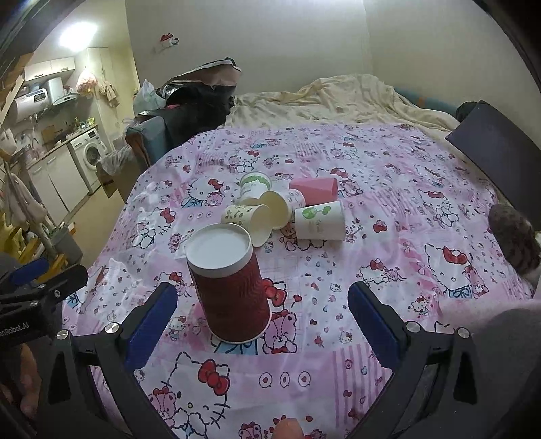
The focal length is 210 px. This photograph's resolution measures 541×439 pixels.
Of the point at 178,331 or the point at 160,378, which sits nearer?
the point at 160,378

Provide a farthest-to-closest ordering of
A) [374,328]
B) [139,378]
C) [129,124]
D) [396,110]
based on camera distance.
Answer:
[396,110]
[129,124]
[139,378]
[374,328]

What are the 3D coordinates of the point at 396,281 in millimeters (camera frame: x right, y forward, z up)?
(200, 254, -85)

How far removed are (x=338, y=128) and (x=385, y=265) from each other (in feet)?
2.428

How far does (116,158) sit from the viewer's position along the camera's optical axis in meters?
0.771

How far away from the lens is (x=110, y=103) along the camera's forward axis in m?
2.072

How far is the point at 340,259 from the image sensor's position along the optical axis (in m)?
0.321

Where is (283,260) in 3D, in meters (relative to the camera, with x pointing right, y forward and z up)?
(0.035, 0.333, -0.059)

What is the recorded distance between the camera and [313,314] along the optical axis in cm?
24.1

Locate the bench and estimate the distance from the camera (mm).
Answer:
[389,243], 312 mm

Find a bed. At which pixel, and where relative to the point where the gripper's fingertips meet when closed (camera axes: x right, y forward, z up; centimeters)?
(338, 98), offset (53.8, 107.2, 92.4)

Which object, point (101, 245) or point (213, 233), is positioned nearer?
point (213, 233)

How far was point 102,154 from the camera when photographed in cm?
219.7

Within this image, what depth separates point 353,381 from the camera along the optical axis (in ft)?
0.530

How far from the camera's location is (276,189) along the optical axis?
48.9 centimetres

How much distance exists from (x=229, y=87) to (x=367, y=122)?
852 millimetres

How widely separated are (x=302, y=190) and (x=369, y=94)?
1.326 meters

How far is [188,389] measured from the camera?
172 mm

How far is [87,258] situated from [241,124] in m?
1.447
